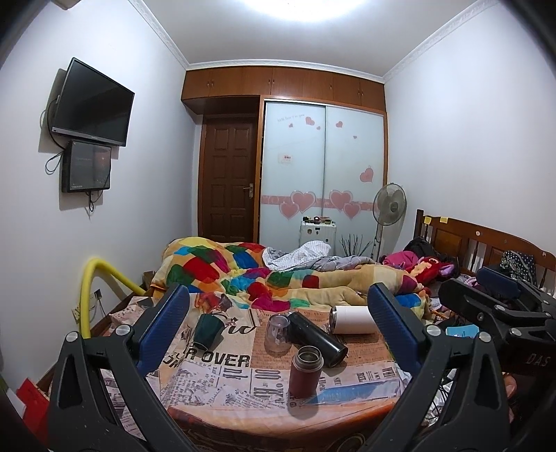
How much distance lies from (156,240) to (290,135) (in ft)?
6.126

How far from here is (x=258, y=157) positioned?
7.537ft

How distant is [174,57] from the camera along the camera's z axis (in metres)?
1.633

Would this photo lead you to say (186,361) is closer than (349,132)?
Yes

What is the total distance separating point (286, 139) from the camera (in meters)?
2.302

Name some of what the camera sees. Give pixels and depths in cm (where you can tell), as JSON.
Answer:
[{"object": "white cup", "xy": [353, 319], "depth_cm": 51.3}, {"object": "clear cup", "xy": [277, 333]}, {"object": "dark green cup", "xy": [207, 330], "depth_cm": 47.2}, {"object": "yellow tube", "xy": [86, 292]}, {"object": "fan", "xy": [389, 205], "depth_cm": 187.4}, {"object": "maroon flask", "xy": [306, 370], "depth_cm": 31.2}]

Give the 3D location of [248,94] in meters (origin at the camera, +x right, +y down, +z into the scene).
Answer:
(-0.349, -1.508, 2.156)

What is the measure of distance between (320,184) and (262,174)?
0.672 metres

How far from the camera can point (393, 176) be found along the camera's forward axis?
7.201 ft

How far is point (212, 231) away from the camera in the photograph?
3.078m

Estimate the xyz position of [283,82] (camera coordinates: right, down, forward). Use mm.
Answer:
(58, -1672, 2134)

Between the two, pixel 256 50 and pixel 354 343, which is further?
pixel 256 50

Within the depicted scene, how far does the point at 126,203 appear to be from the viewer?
1409mm

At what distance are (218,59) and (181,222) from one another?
2164 millimetres

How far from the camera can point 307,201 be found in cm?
241.6

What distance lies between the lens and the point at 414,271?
1.110 m

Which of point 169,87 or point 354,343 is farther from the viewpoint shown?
point 169,87

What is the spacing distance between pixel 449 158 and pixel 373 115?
4.310 ft
